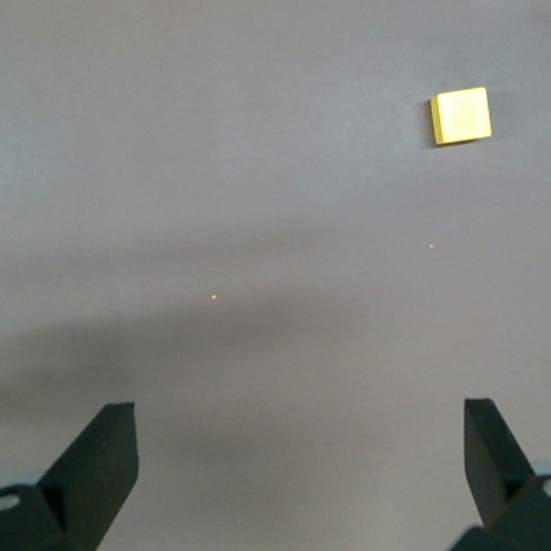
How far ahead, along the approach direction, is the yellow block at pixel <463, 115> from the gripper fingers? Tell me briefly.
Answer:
Roughly 40.2 centimeters ahead of the tips.
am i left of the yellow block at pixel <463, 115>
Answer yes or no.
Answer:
Yes.
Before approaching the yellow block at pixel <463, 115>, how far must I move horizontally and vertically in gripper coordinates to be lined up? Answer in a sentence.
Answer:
The gripper should go 14.0 centimeters to the right and 10.5 centimeters up.
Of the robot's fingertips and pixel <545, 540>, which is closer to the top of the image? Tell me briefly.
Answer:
The robot's fingertips are closer to the top edge than pixel <545, 540>.
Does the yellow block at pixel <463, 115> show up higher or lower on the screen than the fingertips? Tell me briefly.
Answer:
In the image, the yellow block at pixel <463, 115> appears higher than the fingertips.
